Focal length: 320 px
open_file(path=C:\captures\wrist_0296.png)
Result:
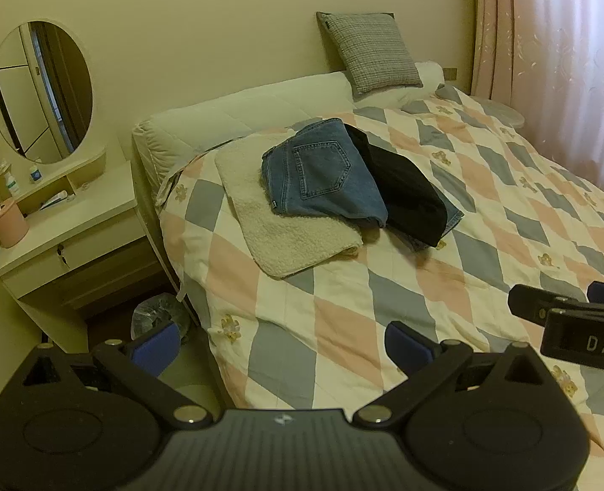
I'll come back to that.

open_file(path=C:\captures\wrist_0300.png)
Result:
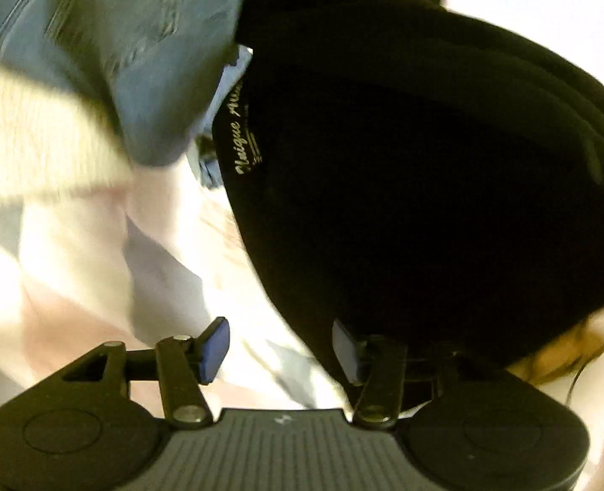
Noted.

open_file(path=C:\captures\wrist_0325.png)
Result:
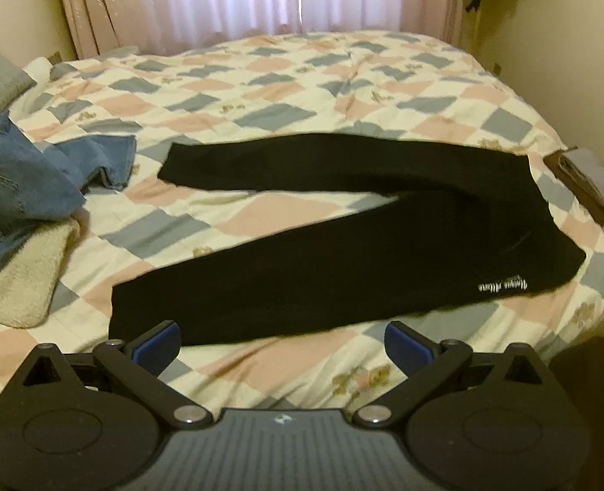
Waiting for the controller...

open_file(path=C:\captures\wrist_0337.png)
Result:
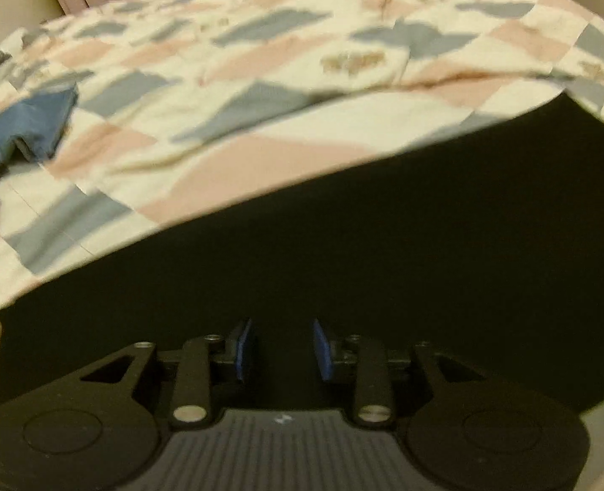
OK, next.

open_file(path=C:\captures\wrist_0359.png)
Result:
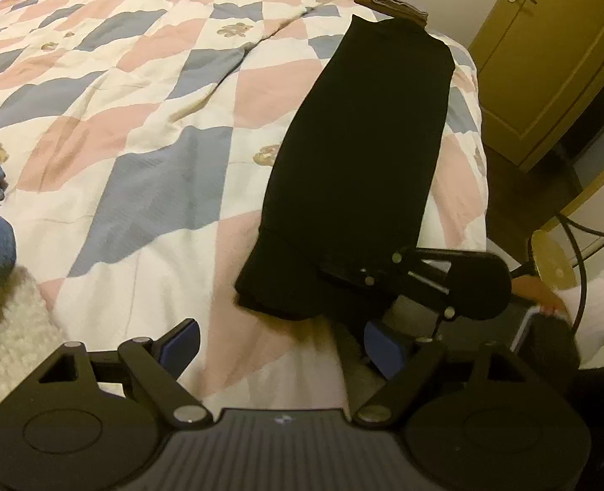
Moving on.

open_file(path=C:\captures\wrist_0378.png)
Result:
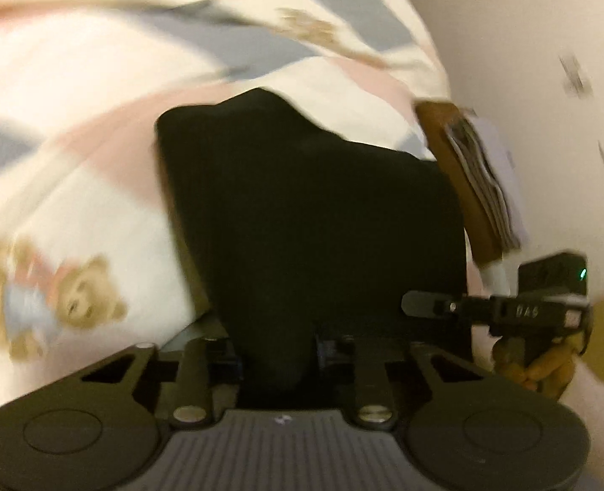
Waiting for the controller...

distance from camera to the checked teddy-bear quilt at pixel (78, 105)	12.2cm
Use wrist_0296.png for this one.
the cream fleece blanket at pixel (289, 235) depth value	67.5cm
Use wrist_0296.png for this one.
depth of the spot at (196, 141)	94.1cm
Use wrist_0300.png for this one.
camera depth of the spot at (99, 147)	20.8cm
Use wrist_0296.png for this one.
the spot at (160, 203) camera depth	88.1cm
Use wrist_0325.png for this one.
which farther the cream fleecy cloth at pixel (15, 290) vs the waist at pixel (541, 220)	the waist
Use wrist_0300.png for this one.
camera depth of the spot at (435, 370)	7.9cm
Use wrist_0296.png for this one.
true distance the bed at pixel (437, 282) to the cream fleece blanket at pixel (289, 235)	33.9cm
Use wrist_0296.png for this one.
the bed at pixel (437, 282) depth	64.3cm
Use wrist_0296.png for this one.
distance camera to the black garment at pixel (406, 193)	64.4cm
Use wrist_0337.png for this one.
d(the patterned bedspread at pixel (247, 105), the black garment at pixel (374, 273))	25.5cm
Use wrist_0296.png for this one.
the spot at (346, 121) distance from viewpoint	103.6cm
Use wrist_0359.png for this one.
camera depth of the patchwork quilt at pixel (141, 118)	30.1cm
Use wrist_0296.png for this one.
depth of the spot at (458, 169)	88.9cm
